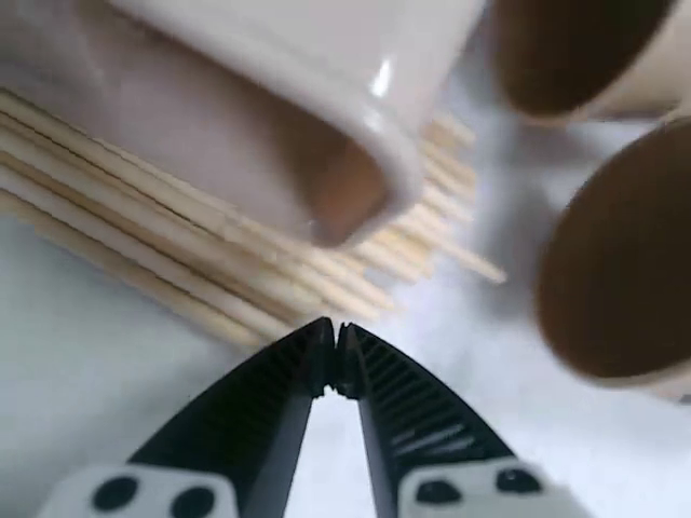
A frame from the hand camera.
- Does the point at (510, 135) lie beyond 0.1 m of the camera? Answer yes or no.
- yes
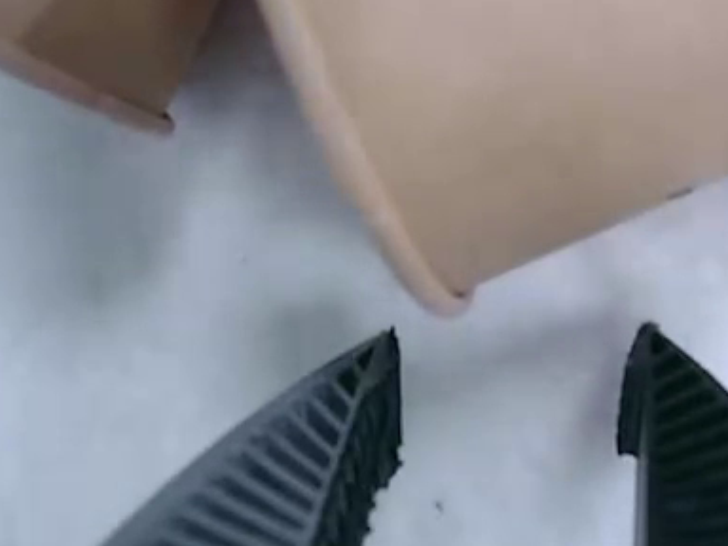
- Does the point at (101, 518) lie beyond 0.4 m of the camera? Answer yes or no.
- no
